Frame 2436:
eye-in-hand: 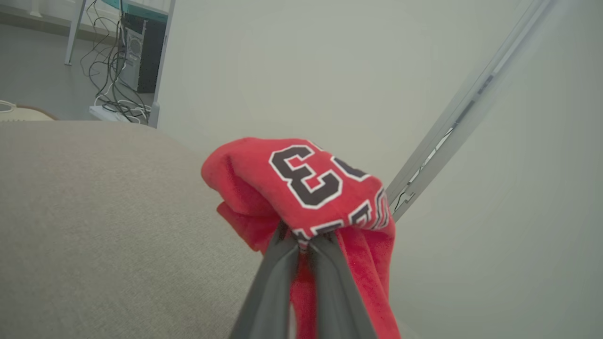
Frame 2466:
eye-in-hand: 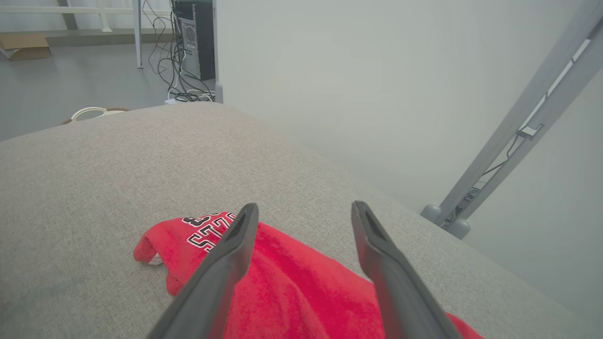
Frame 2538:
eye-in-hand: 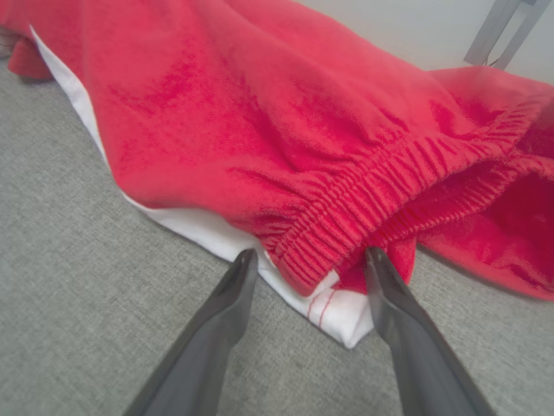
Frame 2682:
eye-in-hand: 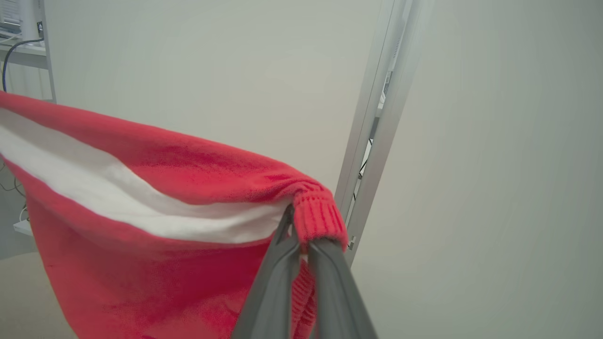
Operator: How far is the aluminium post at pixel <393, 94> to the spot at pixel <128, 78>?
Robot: 65.0 centimeters
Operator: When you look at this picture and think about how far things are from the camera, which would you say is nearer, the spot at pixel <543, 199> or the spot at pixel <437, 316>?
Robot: the spot at pixel <543, 199>
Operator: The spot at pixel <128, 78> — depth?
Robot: 59.9 centimeters
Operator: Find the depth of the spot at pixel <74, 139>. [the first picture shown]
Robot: 40.1 centimeters
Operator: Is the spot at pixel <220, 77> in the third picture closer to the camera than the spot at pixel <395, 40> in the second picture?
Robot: yes
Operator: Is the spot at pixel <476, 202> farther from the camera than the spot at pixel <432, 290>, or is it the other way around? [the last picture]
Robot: the spot at pixel <432, 290>
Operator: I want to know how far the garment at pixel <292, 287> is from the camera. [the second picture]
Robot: 17.4 centimeters
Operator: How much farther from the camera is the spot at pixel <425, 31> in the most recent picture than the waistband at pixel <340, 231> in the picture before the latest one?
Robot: 29.7 centimeters
